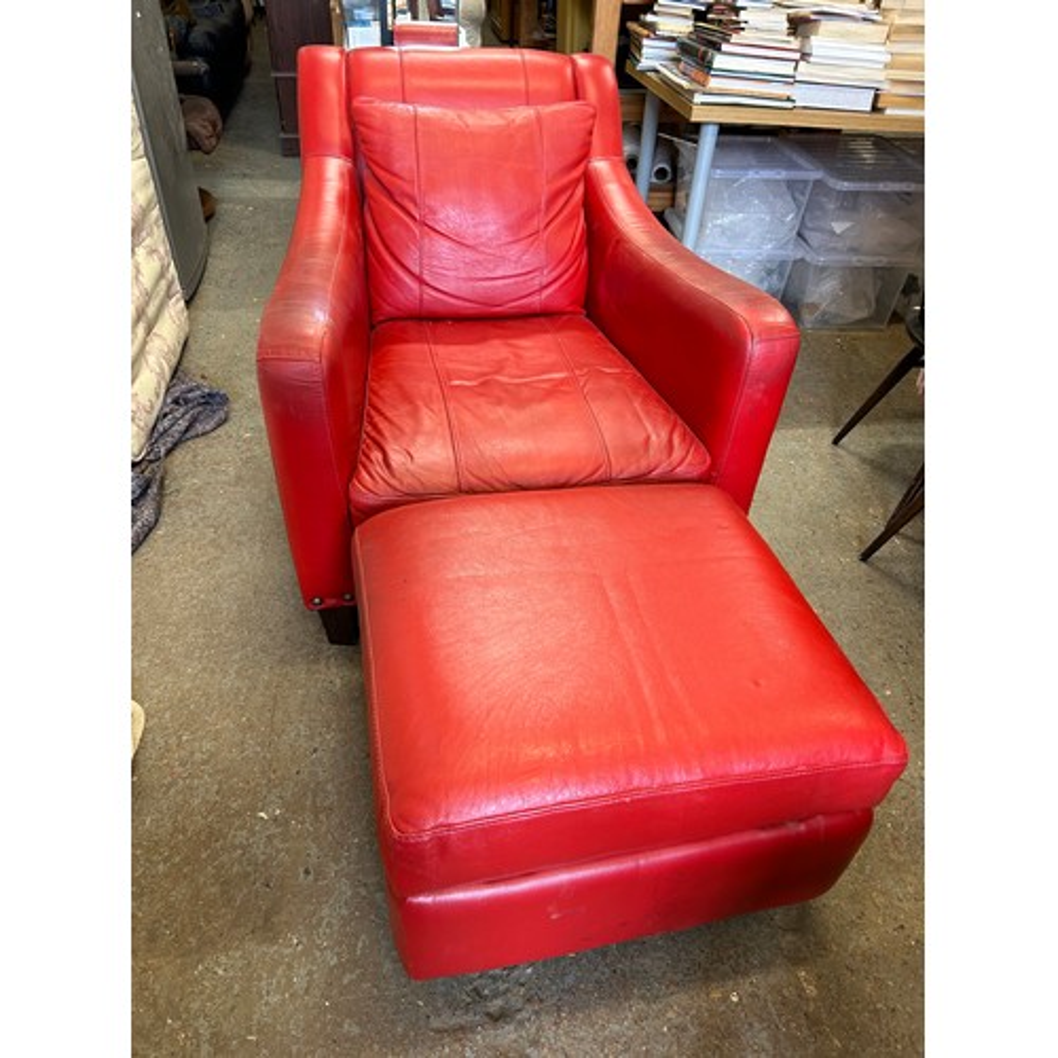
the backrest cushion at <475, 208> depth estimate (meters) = 1.8
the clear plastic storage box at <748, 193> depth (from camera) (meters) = 2.6
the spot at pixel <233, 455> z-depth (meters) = 2.2
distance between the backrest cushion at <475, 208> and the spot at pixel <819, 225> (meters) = 1.3
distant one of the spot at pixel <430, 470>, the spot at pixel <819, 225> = spot at pixel <819, 225>
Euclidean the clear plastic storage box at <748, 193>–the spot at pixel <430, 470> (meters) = 1.6
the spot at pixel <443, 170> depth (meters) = 1.8
